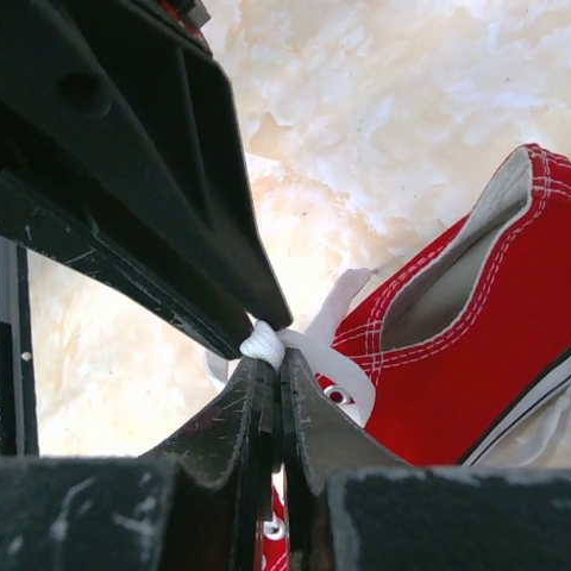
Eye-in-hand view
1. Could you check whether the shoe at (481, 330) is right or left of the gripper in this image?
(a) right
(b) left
(a)
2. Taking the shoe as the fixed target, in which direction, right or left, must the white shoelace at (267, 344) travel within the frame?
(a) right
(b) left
(a)
